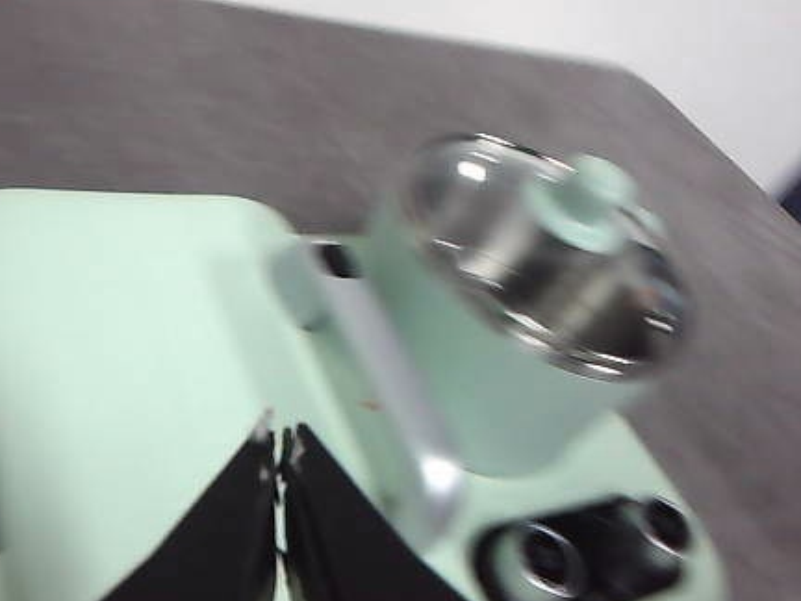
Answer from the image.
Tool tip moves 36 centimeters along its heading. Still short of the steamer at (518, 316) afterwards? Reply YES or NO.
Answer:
NO.
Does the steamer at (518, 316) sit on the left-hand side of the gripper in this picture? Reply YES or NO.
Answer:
NO.
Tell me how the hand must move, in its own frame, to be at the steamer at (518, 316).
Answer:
Right 9.8 centimeters, down 7.8 centimeters, forward 21.7 centimeters.
